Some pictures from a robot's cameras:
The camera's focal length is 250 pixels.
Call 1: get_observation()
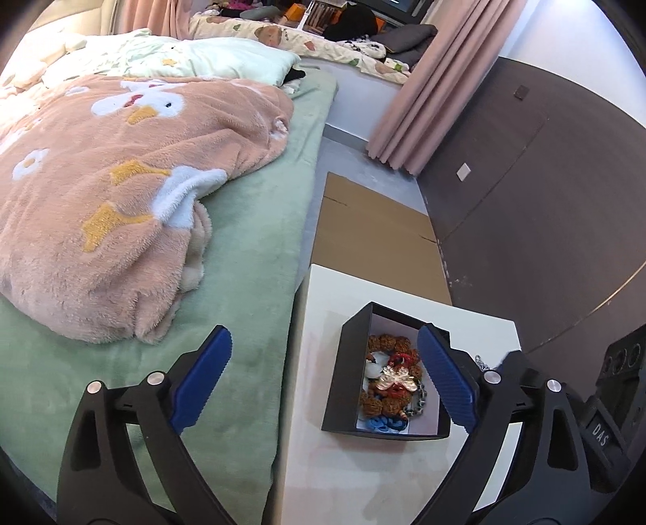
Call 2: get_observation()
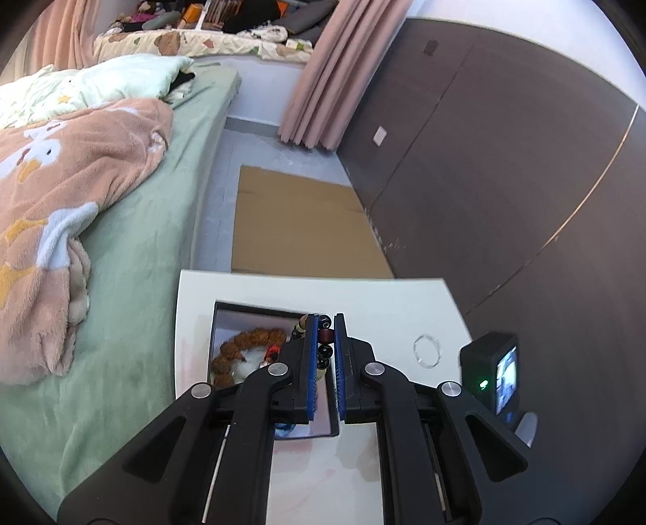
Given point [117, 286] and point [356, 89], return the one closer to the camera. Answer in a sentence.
Point [117, 286] is nearer.
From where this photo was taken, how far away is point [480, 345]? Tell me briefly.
Roughly 149 mm.
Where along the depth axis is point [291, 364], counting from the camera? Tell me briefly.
Approximately 83 mm.
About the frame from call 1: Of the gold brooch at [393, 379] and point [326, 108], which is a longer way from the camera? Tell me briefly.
Point [326, 108].
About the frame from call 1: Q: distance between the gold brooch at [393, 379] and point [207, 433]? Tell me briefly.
Around 182 mm.
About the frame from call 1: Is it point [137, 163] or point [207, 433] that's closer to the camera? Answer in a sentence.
Point [207, 433] is closer to the camera.
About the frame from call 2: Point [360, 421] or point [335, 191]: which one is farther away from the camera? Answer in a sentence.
That would be point [335, 191].
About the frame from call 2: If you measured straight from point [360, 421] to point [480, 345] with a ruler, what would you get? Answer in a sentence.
The distance is about 135 mm.
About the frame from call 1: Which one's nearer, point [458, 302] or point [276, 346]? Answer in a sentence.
It looks like point [276, 346] is nearer.
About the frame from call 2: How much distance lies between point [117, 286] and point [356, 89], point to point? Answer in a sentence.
My estimate is 1611 mm.
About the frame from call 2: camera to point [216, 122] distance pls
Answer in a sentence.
It's about 628 mm away.
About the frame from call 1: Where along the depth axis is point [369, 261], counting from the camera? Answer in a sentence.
I'd say 1011 mm.
